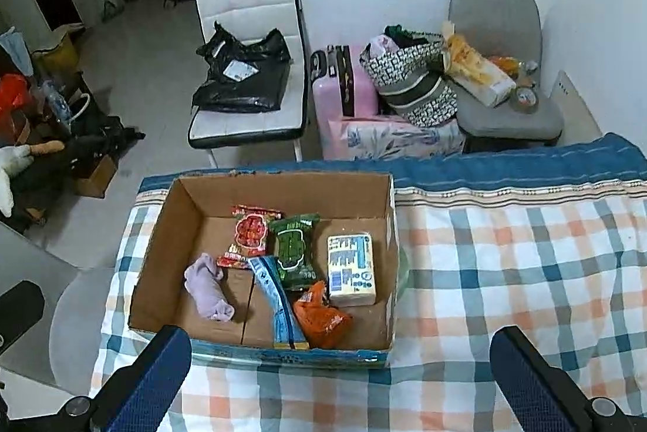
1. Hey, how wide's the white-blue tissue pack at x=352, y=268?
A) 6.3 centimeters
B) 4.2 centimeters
A)
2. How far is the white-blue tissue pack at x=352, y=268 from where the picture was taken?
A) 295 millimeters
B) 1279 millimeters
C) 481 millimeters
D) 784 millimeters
C)
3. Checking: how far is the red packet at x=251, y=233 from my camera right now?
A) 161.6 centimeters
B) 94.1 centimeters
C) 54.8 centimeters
C)
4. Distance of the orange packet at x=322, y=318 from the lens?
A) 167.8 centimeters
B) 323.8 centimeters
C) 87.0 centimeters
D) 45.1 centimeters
D)
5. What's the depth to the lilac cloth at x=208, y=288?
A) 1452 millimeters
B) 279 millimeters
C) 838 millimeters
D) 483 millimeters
D)
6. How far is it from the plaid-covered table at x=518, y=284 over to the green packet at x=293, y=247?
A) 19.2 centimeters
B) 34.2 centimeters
B)
